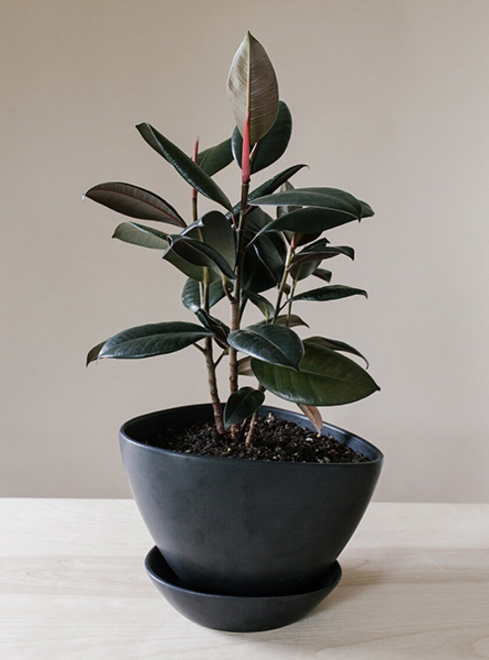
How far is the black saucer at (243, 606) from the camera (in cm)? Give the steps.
Opposite edges: (144, 564), (340, 580)
Actual span ≈ 21.0 cm
Apparent span = √((340 − 144)² + (580 − 564)²) = 197 px
Focal length ≈ 620 px
Depth = focal length × actual span / apparent span = 620 × 21.0 / 197 = 66.1 cm
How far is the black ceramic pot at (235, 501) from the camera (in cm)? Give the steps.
Opposite edges: (124, 469), (382, 469)
Actual span ≈ 26.1 cm
Apparent span = 382 − 124 = 258 px
Depth = focal length × actual span / apparent span = 620 × 26.1 / 258 = 62.7 cm
